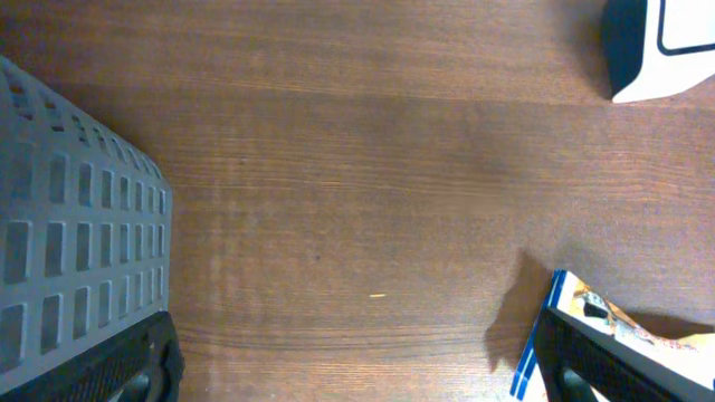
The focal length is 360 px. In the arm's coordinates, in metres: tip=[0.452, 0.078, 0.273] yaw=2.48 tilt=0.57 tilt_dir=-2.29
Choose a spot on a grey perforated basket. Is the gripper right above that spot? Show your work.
Grey perforated basket: at (85, 190)
Spot straight below the gripper: (346, 265)
Offset right in the image ≈ -0.149 m
Offset up in the image ≈ 0.050 m
Image right, in the arm's axes = (cos(yaw), sin(yaw)) = (cos(2.48), sin(2.48)) = (-0.789, 0.614)
Image up, in the arm's axes = (-sin(yaw), cos(yaw)) = (-0.614, -0.789)
Move = offset right × image right + offset up × image up = -0.149 × (-0.789, 0.614) + 0.050 × (-0.614, -0.789) = (0.087, -0.131) m
Target = tip + move = (0.452, 0.078) + (0.087, -0.131) = (0.539, -0.053) m
Length of the move = √(0.087² + (-0.131)²) = 0.157 m
Lined up (within 0.02 m)? 0.157 ≥ 0.02, so no
